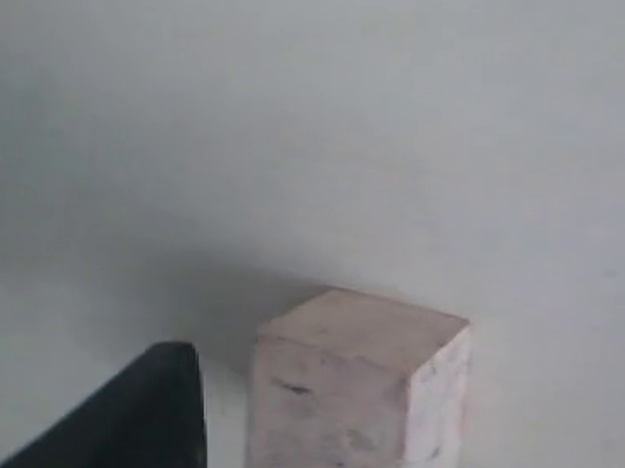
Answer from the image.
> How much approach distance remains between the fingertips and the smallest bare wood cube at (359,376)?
48 mm.
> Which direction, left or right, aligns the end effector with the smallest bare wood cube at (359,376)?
Left.
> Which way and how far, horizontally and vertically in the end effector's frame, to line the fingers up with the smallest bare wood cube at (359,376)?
Left 12 mm / down 28 mm.
